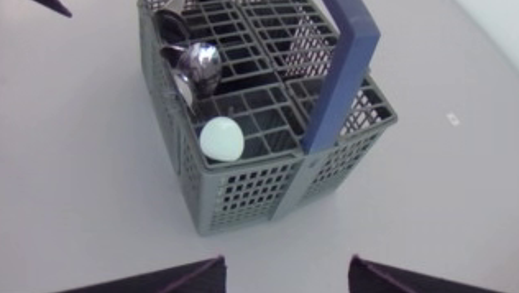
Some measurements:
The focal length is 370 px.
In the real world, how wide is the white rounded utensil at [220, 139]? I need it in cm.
approximately 2.4 cm
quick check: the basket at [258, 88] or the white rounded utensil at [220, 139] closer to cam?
the white rounded utensil
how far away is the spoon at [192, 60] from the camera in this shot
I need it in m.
approximately 0.211 m
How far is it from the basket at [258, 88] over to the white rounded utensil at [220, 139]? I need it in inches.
approximately 2.6 in
